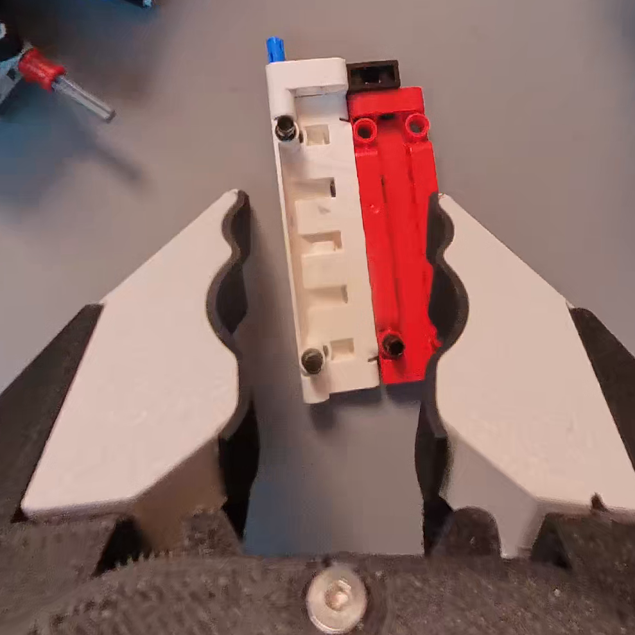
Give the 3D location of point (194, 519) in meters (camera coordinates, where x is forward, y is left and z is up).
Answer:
(0.065, 0.014, -0.022)

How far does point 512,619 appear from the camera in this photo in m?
0.05

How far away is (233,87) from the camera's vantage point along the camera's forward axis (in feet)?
0.49

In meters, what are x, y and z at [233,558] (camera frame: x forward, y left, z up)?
(0.060, 0.009, -0.025)

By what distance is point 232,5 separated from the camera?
146 millimetres

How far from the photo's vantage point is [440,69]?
0.530 ft

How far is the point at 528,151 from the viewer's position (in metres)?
0.17

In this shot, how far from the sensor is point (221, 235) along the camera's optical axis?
0.365 feet

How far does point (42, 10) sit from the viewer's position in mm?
136

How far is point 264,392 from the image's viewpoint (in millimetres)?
159

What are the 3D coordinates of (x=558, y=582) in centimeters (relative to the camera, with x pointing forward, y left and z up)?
(5.5, -2.4, -2.6)

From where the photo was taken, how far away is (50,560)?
62mm
